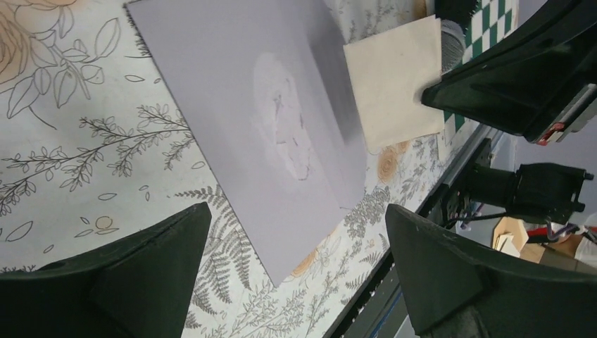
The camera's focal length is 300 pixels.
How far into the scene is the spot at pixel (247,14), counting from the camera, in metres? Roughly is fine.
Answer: It's about 0.19 m away.
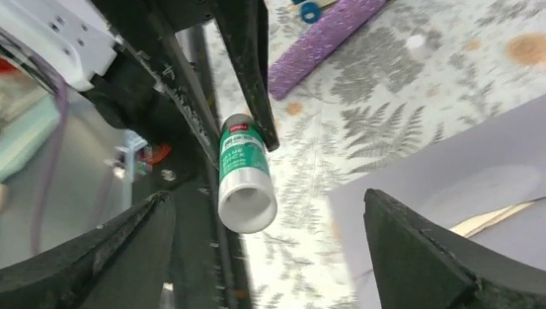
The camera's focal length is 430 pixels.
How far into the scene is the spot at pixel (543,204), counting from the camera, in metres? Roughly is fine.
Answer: It's about 0.33 m away.
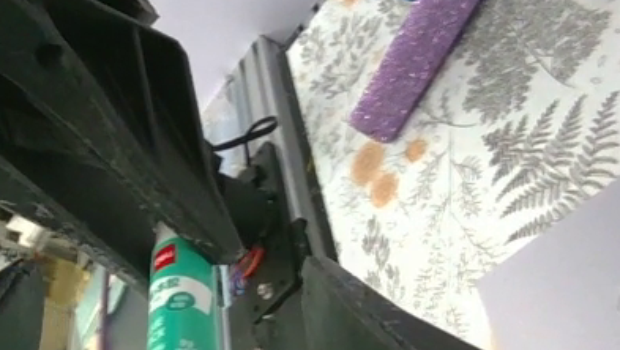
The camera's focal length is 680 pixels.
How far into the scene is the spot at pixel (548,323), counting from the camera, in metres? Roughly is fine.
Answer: It's about 0.38 m away.
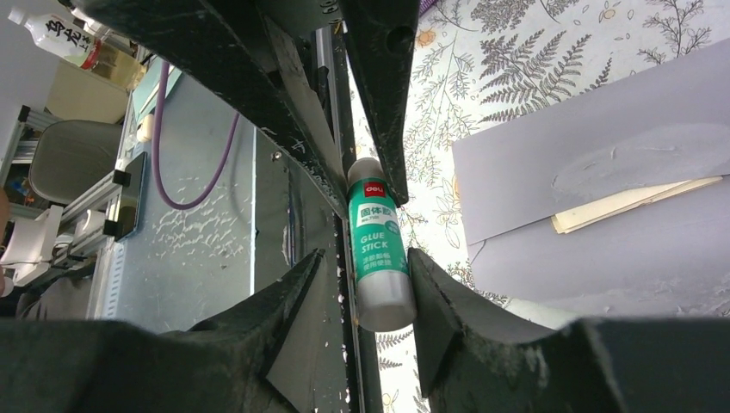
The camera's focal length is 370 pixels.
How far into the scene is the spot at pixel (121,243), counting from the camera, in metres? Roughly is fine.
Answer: It's about 0.66 m away.
